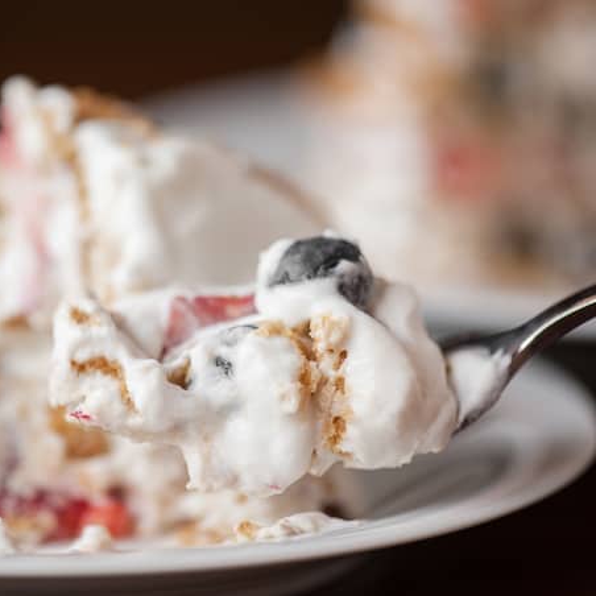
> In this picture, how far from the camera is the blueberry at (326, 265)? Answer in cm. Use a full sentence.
The blueberry at (326, 265) sits 26.9 cm from the camera.
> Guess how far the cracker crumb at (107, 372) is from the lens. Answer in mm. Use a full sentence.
The z-distance from the camera to the cracker crumb at (107, 372) is 262 mm.
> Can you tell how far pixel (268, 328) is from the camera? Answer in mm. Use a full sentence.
The range from the camera to pixel (268, 328) is 263 mm.
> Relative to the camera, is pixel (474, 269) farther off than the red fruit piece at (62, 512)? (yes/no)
Yes.
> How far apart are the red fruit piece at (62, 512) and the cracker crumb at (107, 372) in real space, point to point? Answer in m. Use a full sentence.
A straight line from the red fruit piece at (62, 512) to the cracker crumb at (107, 372) would be 0.044 m long.
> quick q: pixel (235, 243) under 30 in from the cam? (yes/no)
Yes.
